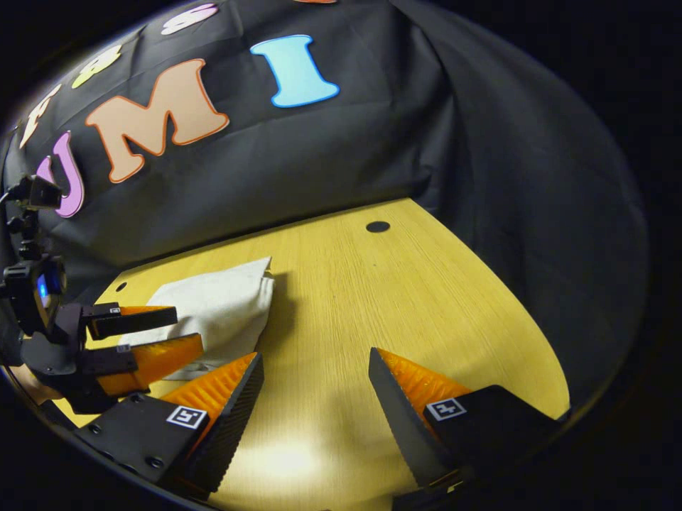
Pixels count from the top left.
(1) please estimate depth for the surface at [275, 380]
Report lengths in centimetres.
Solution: 24.1
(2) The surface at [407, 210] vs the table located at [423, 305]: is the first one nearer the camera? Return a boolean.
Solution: false
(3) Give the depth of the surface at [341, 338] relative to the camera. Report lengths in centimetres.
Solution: 28.8
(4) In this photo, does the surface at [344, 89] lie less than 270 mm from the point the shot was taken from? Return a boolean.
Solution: false
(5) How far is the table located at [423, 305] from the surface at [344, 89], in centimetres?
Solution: 57.2
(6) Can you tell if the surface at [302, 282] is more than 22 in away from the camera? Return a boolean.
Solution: false
